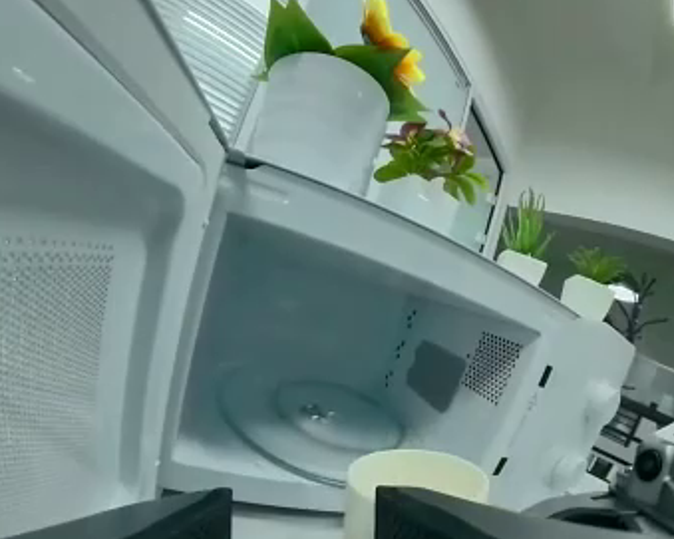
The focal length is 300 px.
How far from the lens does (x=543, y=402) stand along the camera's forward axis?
24.9 centimetres

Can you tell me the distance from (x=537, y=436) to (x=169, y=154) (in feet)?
1.18

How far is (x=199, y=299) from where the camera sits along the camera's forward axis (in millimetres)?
168

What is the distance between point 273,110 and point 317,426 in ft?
1.00

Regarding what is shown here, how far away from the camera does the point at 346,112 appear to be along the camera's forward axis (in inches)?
8.70

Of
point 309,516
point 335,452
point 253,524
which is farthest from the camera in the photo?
point 335,452

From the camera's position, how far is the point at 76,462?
75 mm

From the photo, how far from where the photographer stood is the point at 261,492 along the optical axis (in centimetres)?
17.9

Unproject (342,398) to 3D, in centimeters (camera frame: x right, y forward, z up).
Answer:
(1.1, 39.4, -18.0)

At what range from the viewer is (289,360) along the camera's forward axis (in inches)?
17.37

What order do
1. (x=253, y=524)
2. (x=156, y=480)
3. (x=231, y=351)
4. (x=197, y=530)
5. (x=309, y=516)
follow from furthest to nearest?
(x=231, y=351) > (x=309, y=516) > (x=253, y=524) > (x=156, y=480) > (x=197, y=530)

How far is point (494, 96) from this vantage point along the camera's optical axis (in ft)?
6.55

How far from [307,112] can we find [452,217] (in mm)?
184

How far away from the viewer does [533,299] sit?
0.24 meters

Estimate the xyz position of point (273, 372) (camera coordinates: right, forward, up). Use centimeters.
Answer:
(-9.3, 41.4, -15.1)

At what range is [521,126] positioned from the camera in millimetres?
2465

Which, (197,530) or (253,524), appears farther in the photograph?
(253,524)

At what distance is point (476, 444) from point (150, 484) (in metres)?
0.29

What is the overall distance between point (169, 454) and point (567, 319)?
360 millimetres

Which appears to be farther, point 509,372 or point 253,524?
point 509,372

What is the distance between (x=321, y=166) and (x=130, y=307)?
16.6 centimetres

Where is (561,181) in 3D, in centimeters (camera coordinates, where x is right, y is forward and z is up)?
(185.0, 226.6, 80.2)

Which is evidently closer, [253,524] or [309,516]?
[253,524]
